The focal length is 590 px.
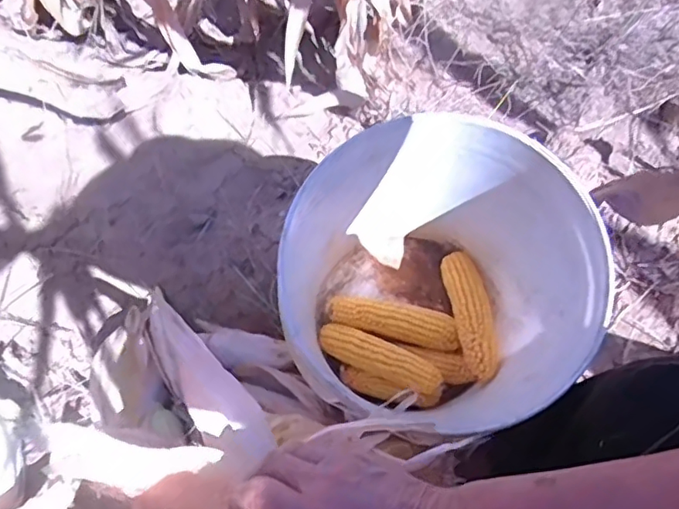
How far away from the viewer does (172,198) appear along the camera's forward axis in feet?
3.50

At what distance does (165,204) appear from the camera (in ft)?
3.44

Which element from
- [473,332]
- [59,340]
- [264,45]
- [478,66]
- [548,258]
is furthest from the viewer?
[264,45]

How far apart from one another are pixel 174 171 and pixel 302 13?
392mm

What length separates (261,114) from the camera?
1.22 metres

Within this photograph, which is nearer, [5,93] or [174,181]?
[174,181]

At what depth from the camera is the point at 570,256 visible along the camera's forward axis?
0.61 metres

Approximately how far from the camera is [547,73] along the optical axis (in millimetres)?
1257

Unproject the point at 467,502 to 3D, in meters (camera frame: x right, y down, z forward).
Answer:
(0.075, 0.144, 0.341)

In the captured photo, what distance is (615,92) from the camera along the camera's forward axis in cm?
122.6

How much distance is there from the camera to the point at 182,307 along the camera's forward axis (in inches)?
37.18

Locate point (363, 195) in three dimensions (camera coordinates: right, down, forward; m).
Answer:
(0.029, -0.072, 0.716)

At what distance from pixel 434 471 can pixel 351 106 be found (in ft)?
2.90

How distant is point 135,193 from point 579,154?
2.737ft

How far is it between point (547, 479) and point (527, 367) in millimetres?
316

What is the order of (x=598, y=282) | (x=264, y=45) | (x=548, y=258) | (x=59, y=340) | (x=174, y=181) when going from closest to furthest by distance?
(x=598, y=282) < (x=548, y=258) < (x=59, y=340) < (x=174, y=181) < (x=264, y=45)

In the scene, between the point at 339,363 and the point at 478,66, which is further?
the point at 478,66

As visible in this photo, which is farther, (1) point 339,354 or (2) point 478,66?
(2) point 478,66

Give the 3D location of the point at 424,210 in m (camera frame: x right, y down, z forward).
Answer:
(0.117, -0.061, 0.803)

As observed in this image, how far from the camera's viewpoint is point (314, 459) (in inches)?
14.77

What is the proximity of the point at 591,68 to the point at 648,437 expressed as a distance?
41.26 inches

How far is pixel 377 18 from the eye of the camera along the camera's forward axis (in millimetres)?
1178

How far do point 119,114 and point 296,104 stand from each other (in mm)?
378
